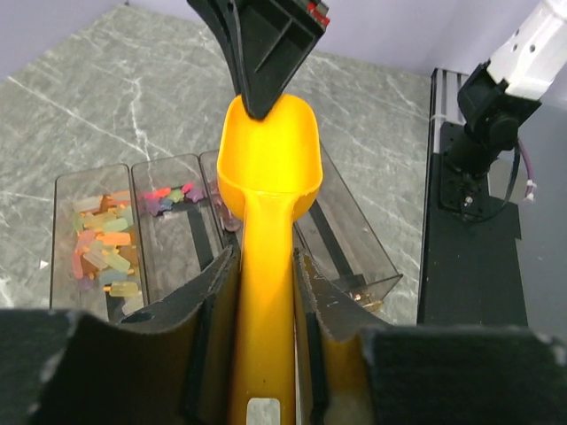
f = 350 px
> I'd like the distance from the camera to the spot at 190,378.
Approximately 2.5 inches
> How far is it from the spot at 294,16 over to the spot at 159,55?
Approximately 19.8 inches
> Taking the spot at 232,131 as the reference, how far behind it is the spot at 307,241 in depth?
Approximately 8.2 inches
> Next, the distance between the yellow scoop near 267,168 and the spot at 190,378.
Approximately 6.6 inches
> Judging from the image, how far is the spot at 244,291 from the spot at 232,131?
Approximately 4.9 inches
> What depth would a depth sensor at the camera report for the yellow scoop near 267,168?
Approximately 8.7 inches
